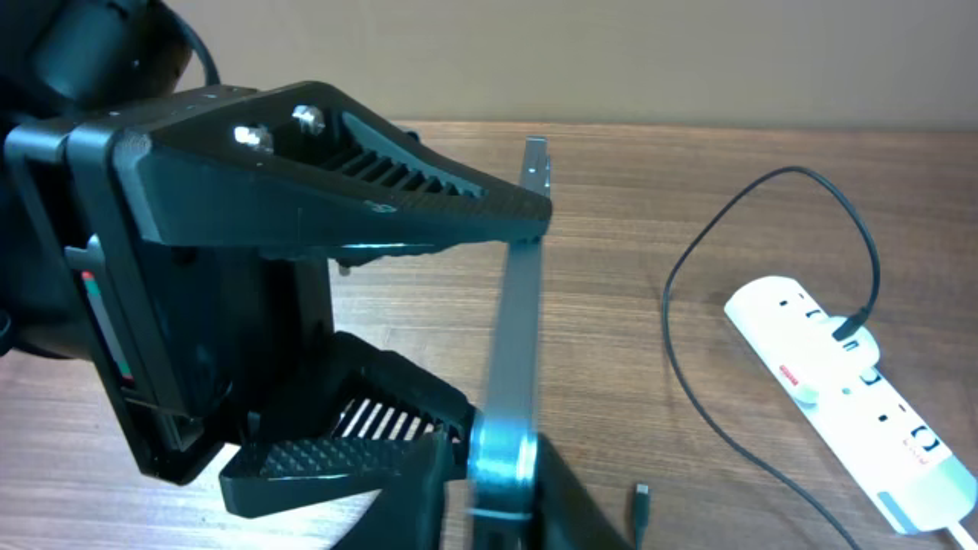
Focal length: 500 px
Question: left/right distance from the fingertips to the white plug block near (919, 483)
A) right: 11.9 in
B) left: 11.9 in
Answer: A

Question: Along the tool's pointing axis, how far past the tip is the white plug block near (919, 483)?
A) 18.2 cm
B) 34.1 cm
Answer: A

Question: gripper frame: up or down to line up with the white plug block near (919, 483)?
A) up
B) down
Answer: B

